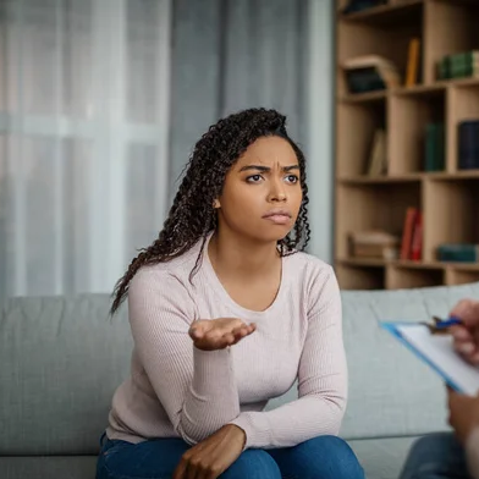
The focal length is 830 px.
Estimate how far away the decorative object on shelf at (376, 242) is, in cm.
413.3
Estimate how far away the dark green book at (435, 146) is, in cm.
389.6
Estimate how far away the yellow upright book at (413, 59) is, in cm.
397.3
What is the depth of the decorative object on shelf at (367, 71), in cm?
414.8
